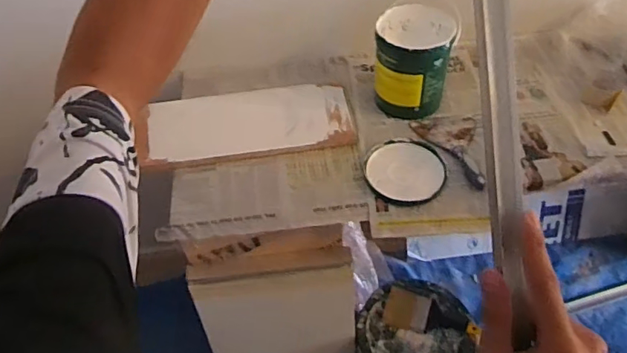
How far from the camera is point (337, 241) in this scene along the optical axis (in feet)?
3.874

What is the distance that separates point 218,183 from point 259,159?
106 millimetres

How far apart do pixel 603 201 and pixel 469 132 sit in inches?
40.65

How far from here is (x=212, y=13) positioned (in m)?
1.364

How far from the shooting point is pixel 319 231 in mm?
1167

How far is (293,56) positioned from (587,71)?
75.3cm

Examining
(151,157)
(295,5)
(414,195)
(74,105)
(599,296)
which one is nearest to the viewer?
(74,105)

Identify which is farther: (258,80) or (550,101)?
(258,80)

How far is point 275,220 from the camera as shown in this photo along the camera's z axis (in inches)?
42.28

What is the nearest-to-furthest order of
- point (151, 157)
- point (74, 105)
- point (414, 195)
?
point (74, 105), point (414, 195), point (151, 157)

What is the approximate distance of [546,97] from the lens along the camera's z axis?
1.290 m

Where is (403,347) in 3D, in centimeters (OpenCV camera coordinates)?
(24.1, 45.8, 140.1)

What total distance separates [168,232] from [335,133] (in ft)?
1.421

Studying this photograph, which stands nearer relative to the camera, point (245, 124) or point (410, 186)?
point (410, 186)

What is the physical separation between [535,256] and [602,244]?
1910 millimetres

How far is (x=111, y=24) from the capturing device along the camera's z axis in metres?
0.345

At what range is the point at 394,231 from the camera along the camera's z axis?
3.466 feet

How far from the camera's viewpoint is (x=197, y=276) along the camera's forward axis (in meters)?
1.203

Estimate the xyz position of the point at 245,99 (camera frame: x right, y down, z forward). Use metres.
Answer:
(-0.170, -0.193, 1.279)

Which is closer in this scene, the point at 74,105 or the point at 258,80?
the point at 74,105

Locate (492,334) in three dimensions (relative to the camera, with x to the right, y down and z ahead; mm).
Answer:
(118, 105, 347)

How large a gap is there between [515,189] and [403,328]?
115.3 centimetres

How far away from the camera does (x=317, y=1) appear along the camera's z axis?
1384 mm
